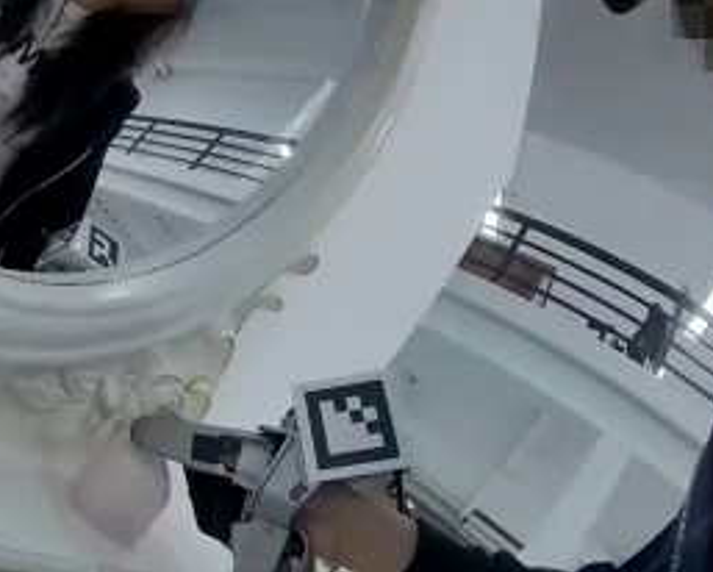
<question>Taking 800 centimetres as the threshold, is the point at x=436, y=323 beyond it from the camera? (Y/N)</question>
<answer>N</answer>
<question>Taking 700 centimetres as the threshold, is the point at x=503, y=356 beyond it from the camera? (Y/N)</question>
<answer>N</answer>
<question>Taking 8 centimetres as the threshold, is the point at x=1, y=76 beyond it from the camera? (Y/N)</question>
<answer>Y</answer>
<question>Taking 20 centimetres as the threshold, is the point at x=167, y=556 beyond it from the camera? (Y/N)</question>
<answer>Y</answer>
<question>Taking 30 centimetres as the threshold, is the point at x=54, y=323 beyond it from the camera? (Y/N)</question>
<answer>N</answer>
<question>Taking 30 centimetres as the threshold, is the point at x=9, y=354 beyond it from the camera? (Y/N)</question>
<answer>N</answer>
